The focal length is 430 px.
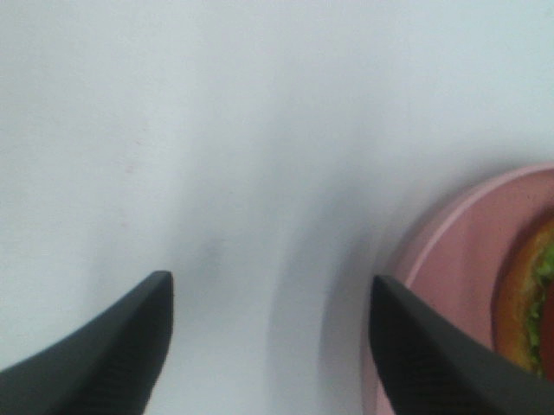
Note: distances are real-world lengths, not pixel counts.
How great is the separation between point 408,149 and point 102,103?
132 millimetres

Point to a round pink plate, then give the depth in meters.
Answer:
(451,277), 0.190 meters

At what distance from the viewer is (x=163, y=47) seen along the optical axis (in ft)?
0.552

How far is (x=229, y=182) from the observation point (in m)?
0.177

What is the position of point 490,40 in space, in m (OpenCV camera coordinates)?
(0.105, -0.075, 0.216)

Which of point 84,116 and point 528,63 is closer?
point 84,116

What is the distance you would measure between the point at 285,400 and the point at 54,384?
13.8cm

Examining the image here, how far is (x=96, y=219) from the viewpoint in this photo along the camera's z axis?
0.532ft

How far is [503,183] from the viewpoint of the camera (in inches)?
7.57

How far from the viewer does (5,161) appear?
0.504ft

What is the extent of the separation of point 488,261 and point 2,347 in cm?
19.8

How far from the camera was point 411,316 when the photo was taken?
3.67 inches

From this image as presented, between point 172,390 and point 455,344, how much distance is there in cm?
12.6

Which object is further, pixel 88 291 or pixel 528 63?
pixel 528 63

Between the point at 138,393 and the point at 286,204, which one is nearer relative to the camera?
the point at 138,393

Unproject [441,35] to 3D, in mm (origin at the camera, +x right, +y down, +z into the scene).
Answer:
(77, -74, 207)

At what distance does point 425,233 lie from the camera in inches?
7.59

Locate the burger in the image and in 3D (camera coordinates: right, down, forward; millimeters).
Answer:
[532,303], at (108, 47, 185)

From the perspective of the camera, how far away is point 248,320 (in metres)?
0.179
